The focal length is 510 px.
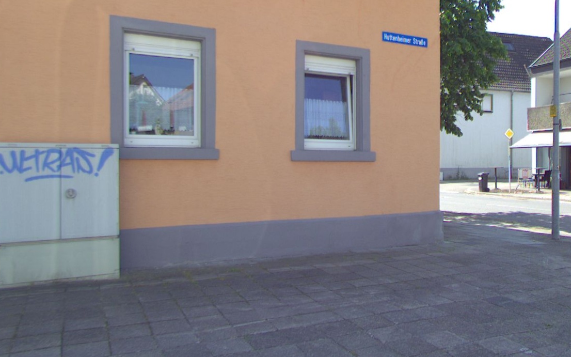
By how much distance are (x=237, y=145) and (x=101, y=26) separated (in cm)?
211

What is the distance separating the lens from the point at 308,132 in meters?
7.77

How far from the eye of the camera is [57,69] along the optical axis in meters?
6.17

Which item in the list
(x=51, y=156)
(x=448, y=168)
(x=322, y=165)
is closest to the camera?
(x=51, y=156)

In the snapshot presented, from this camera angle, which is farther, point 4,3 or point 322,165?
point 322,165

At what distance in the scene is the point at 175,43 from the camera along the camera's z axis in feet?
22.4

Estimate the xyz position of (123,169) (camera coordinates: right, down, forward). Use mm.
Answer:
(-1913, -112, 6477)

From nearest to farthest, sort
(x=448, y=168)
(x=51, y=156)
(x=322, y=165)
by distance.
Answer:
(x=51, y=156), (x=322, y=165), (x=448, y=168)

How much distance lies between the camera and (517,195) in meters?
22.1

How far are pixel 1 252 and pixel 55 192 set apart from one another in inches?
28.9

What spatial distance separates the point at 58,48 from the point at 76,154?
4.15 ft

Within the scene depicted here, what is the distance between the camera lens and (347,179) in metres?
7.66

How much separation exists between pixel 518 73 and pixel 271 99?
38.3 metres

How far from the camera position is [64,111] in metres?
6.22

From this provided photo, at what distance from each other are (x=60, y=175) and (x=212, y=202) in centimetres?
184

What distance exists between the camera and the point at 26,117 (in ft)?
19.9

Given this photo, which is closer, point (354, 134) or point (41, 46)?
point (41, 46)

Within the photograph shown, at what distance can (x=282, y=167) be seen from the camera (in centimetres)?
726

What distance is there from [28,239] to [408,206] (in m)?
5.21

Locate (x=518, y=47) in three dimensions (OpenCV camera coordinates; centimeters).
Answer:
(2046, -1102, 4251)

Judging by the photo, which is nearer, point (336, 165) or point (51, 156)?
point (51, 156)

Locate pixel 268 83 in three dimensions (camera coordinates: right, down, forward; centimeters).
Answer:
(-22, -127, 714)

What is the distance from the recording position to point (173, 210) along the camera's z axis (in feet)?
22.0
